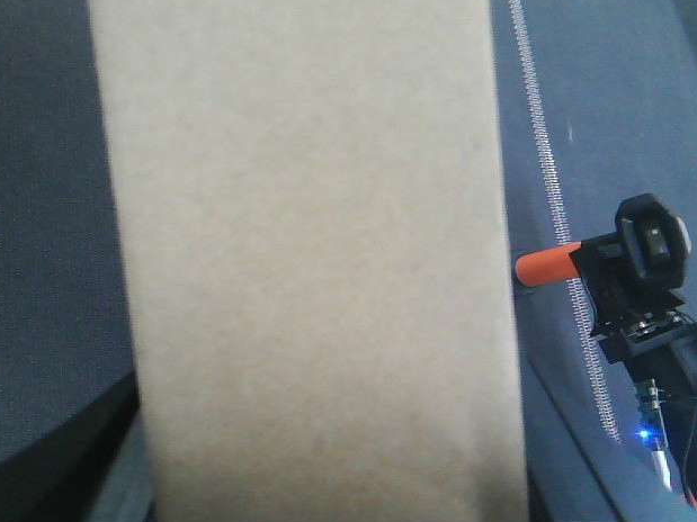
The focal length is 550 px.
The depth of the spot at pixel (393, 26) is 6.8 cm.
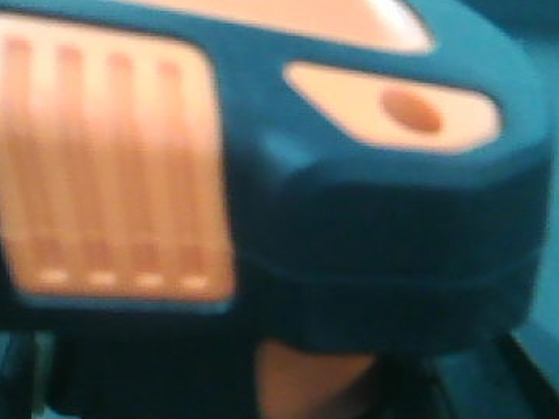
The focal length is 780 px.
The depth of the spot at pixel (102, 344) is 8.6 cm.
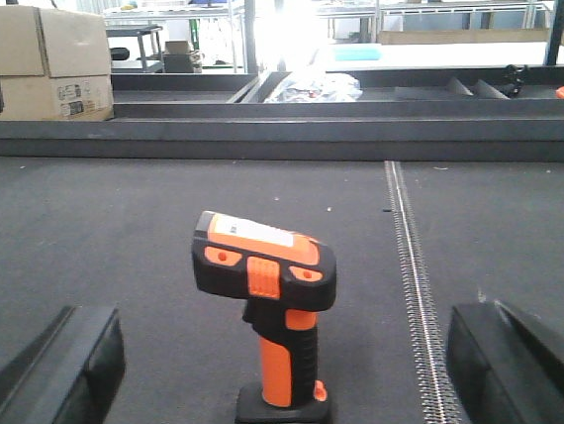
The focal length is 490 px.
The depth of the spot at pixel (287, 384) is 38.5 cm.
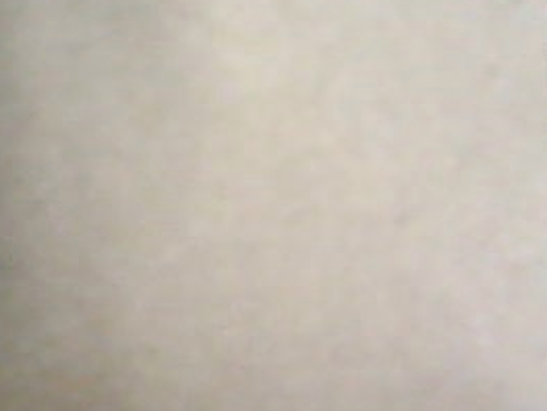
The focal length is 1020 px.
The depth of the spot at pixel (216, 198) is 7.7 cm.
